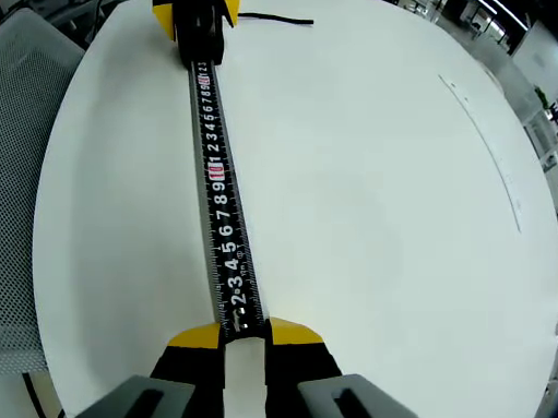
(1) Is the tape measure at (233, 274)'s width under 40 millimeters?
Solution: Yes.
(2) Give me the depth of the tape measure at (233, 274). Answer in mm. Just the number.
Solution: 125
